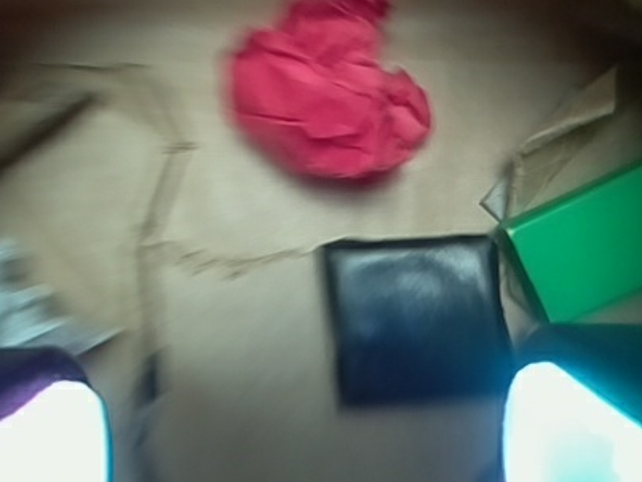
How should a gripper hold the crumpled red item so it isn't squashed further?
With a light, gentle grip
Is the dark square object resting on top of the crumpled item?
No, it's separate from it
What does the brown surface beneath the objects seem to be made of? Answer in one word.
Cardboard
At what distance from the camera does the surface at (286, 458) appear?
15.2 cm.
